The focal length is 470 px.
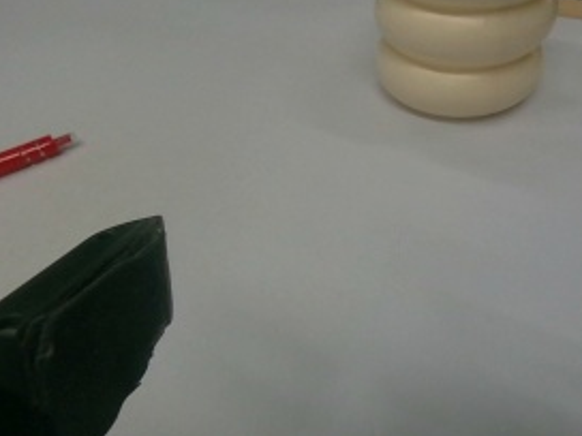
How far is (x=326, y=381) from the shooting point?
0.168 metres

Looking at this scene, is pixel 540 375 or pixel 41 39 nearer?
pixel 540 375

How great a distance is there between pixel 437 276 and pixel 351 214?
0.053 meters

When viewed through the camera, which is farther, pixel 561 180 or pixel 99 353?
pixel 561 180

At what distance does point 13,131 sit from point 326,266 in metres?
0.232

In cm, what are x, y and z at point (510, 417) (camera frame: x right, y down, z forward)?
(7.3, 6.7, 14.8)

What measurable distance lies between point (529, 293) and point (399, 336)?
0.188 ft

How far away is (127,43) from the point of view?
1.284 feet

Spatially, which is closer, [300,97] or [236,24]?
[300,97]

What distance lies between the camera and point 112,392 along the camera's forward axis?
0.073 metres

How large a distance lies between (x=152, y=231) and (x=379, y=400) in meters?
0.112

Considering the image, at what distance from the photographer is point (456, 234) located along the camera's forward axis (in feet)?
0.675

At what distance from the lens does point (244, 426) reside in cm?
16.1

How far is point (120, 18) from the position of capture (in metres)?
0.432

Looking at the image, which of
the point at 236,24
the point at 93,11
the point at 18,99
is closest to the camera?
the point at 18,99

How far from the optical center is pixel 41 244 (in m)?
0.237

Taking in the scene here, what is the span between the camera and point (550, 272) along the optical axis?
0.604 ft

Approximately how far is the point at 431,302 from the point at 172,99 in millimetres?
222

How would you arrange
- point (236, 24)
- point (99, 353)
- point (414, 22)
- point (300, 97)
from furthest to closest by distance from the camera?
point (236, 24) → point (300, 97) → point (414, 22) → point (99, 353)

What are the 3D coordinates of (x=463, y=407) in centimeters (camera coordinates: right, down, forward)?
(5.9, 6.5, 15.3)

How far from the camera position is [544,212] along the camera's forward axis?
20.7cm

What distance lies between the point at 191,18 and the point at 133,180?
21.5cm

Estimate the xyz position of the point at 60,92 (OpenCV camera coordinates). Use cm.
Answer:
(-15.9, -8.8, 34.3)
